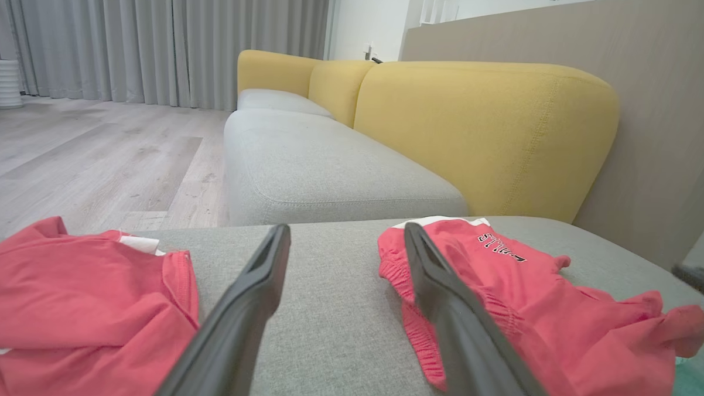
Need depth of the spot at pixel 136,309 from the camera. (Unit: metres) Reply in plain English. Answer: The distance from the camera to the spot at pixel 136,309 is 0.149 meters.
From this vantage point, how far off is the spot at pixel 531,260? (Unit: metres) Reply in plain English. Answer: The distance between the lens and the spot at pixel 531,260 is 0.323 meters.
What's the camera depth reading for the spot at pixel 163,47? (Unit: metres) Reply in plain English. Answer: Looking through the camera, the spot at pixel 163,47 is about 2.817 meters away.
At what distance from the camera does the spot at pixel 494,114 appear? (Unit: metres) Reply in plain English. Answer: The spot at pixel 494,114 sits 0.745 meters from the camera.
